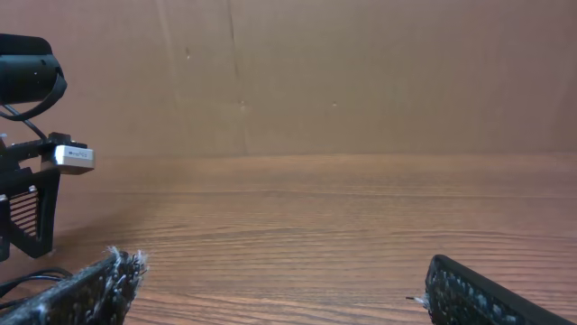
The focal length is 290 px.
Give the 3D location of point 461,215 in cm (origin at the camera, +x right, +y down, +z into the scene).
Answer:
(25.0, 7.7, 41.4)

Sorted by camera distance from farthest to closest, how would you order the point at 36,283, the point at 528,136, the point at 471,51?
the point at 528,136, the point at 471,51, the point at 36,283

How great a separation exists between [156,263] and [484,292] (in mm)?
380

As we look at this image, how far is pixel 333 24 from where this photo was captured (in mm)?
533

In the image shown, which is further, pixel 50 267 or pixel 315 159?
pixel 315 159

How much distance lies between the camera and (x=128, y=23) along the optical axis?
0.576m

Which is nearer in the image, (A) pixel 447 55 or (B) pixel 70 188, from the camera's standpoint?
(A) pixel 447 55

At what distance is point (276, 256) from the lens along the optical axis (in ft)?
1.196

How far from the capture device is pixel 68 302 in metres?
0.064

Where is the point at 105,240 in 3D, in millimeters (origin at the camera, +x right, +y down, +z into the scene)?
(-260, 114, 417)

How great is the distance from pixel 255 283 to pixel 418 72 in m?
0.472

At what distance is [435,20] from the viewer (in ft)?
1.673

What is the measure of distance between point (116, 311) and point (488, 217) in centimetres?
46.5

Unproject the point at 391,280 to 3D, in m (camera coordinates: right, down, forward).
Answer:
(0.116, 0.130, 0.319)

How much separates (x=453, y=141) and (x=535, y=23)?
233 millimetres

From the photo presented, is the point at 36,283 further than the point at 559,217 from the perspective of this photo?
No

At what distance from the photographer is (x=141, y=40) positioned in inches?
23.12

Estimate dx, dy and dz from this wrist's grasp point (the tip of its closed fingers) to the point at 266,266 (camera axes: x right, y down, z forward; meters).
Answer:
(-0.023, 0.092, 0.257)

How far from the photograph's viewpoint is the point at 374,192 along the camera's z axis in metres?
0.482

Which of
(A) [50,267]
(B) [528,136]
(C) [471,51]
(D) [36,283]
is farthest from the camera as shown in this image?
(B) [528,136]

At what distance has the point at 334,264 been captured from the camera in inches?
13.66

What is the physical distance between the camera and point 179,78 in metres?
0.611

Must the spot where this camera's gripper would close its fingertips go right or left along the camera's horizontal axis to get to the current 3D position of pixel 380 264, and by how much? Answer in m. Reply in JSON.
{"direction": "right", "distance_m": 0.111}

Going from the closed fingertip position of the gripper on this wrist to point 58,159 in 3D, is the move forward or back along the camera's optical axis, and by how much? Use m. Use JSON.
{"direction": "forward", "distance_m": 0.218}

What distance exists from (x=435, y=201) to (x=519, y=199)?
0.123 meters

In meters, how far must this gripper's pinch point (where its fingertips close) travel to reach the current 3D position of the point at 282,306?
0.234

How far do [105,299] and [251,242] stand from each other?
1.067ft
